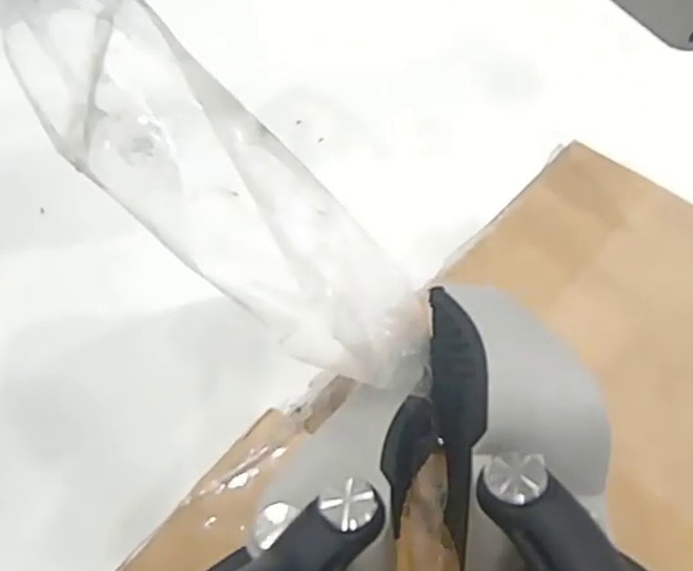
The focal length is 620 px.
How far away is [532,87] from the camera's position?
42.0 centimetres

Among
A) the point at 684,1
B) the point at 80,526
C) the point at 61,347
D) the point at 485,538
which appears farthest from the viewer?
the point at 61,347

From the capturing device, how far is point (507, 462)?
8.4 centimetres

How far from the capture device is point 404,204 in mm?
393

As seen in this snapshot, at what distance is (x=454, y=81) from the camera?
43.5 centimetres

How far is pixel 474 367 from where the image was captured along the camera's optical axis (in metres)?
0.099

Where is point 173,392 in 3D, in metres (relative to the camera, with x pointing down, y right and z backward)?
(0.062, -0.098, -0.358)

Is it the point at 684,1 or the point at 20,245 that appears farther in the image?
the point at 20,245

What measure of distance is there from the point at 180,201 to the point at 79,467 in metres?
0.279

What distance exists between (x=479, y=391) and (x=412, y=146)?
337mm

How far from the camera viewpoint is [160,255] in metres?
0.406

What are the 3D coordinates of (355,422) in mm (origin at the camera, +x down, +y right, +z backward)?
(24, 0, -106)

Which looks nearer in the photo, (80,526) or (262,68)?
(80,526)

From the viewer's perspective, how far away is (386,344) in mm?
115

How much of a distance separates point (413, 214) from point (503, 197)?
0.188 ft

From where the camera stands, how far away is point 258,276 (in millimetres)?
117

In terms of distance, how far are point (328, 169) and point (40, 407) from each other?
219mm

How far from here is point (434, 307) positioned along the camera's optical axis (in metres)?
0.116

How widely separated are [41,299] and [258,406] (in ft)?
0.520

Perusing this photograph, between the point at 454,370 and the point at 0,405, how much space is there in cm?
34.8

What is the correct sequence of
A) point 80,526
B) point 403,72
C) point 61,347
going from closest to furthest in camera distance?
point 80,526
point 61,347
point 403,72

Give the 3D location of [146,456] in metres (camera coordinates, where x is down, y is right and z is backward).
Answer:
(0.094, -0.109, -0.341)

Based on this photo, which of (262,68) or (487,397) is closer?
(487,397)
